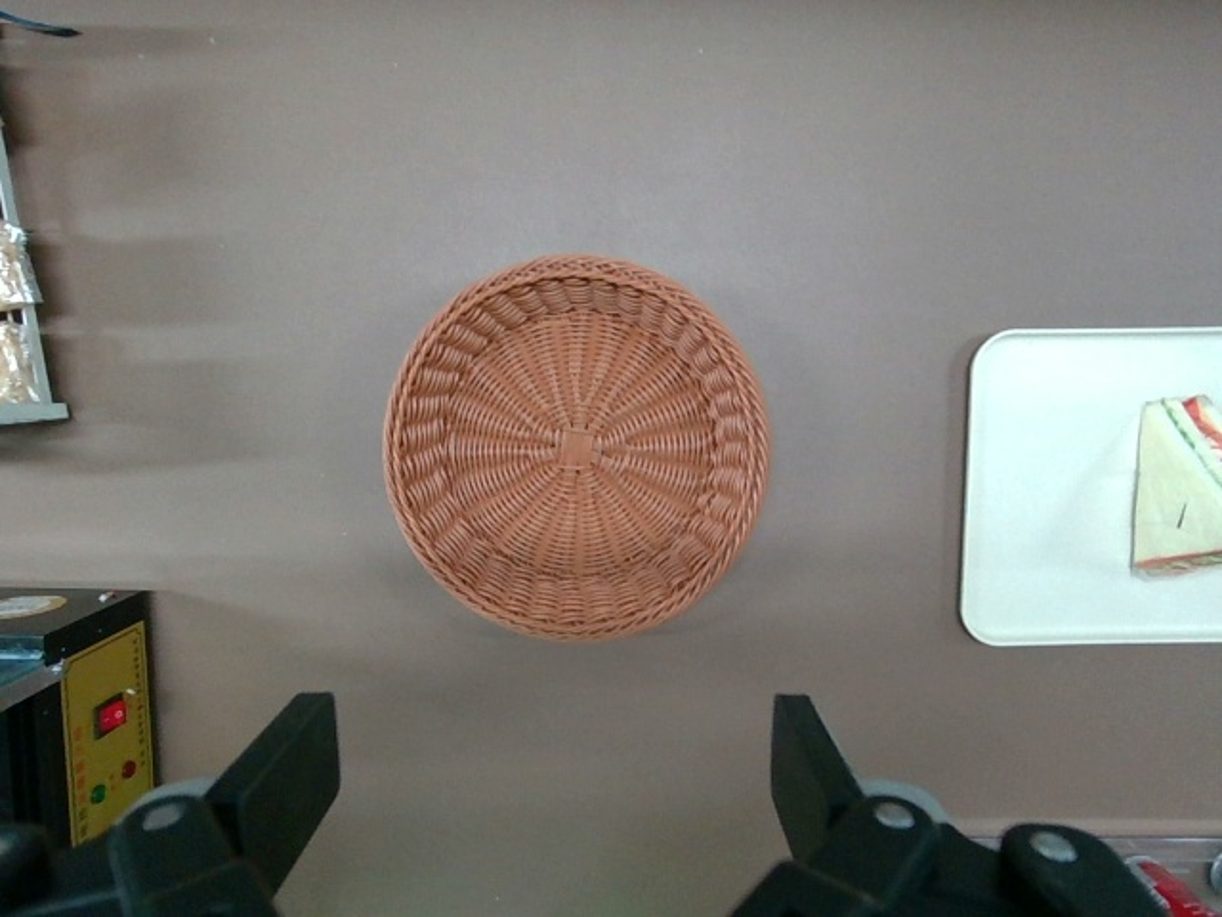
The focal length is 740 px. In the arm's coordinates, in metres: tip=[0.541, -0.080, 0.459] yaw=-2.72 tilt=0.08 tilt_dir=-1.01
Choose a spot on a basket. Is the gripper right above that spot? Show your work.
Basket: at (579, 444)
Where the gripper would land: (605, 486)
Offset right in the picture ≈ -0.020 m
Offset up in the picture ≈ 0.034 m
Picture right, in the arm's axes = (cos(yaw), sin(yaw)) = (cos(-2.72), sin(-2.72)) = (-0.912, -0.409)
Picture up, in the arm's axes = (-sin(yaw), cos(yaw)) = (0.409, -0.912)
Move = offset right × picture right + offset up × picture up = -0.020 × (-0.912, -0.409) + 0.034 × (0.409, -0.912) = (0.032, -0.023) m
Target = tip + move = (0.541, -0.080) + (0.032, -0.023) = (0.573, -0.103) m
Distance to move = √(0.032² + (-0.023)²) = 0.039 m
Lined up (within 0.02 m)? 0.039 ≥ 0.02, so no
